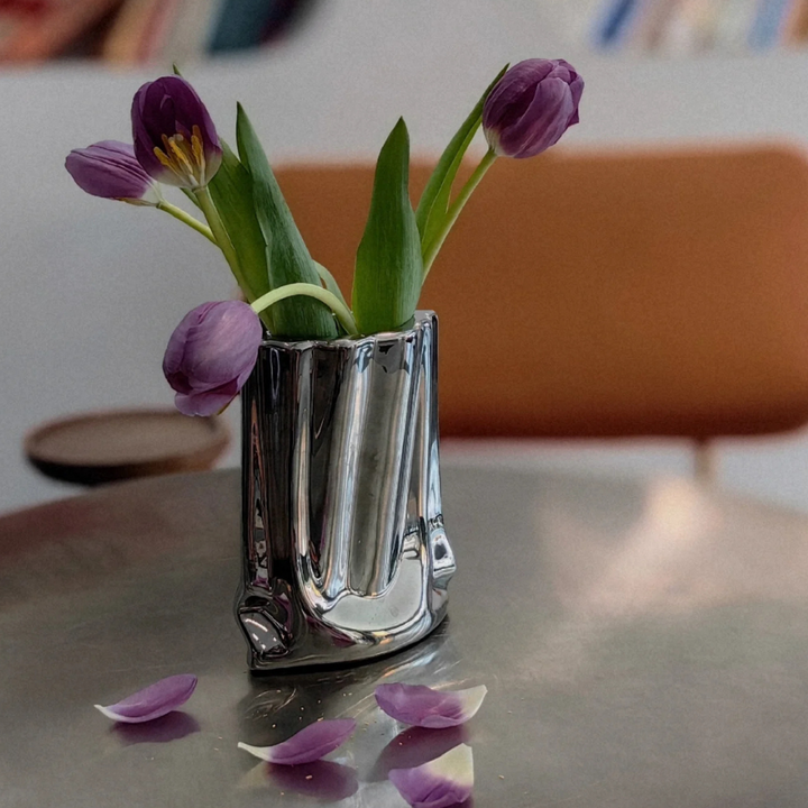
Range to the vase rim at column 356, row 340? Close to 91.8 cm.
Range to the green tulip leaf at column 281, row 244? Close to 91.8 cm.
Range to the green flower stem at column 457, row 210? Close to 95.6 cm.
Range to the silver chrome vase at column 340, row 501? Close to 93.0 cm.
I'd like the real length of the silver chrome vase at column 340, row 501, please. 18.9 cm.
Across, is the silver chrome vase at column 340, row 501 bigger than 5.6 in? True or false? false
